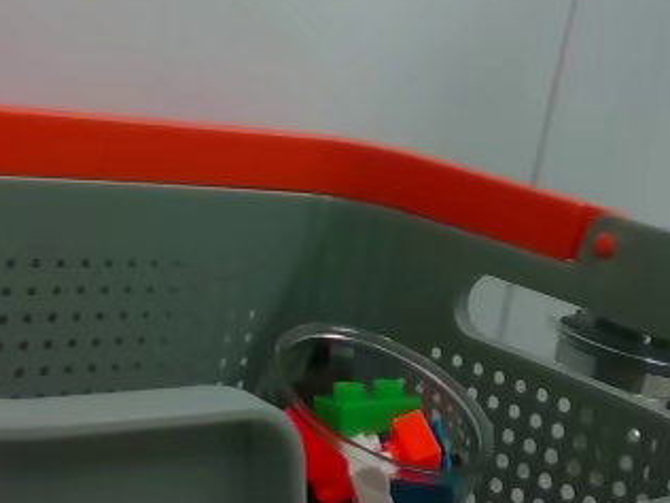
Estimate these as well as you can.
From the camera, how far is the spot at (327,164)? Round it. -> 21 inches
How distant is the spot at (32,310) from the spot at (316,94)? Round it. -> 7 inches
farther from camera: the spot at (357,336) than the spot at (316,94)? (yes/no) -> no
Please compute the straight-line distance between the spot at (357,336) and the spot at (327,164). Round it. -> 4 inches
Given the spot at (501,387) and the spot at (321,378), return the one farther from the camera. -> the spot at (501,387)
